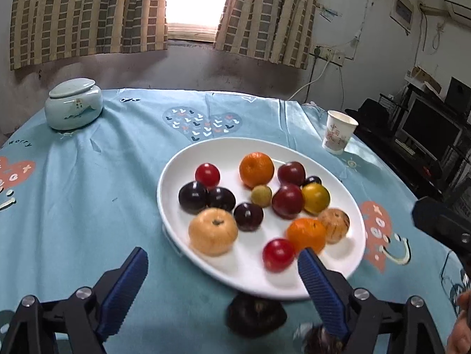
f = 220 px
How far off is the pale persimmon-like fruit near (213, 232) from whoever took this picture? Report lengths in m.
0.188 m or so.

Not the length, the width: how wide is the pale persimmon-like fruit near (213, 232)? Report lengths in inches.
1.8 in

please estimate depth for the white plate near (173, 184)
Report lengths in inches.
9.7 in from the camera.

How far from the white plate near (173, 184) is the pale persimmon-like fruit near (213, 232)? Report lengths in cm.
They're about 8.8 cm apart.

